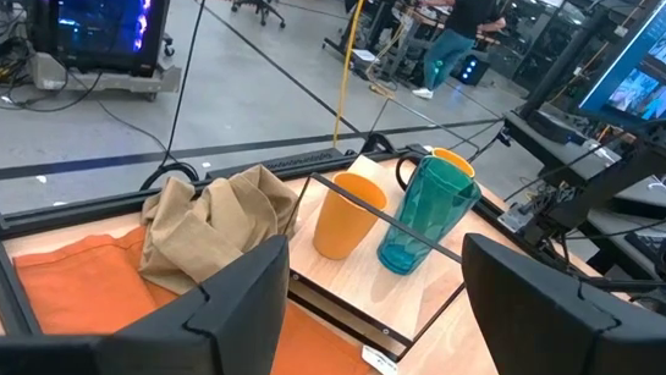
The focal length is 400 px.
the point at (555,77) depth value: 4.2 feet
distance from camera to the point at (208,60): 11.3 feet
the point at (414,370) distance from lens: 1.6 feet
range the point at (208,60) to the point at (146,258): 11.0 feet
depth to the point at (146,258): 1.5 feet
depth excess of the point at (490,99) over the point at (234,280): 18.0 feet
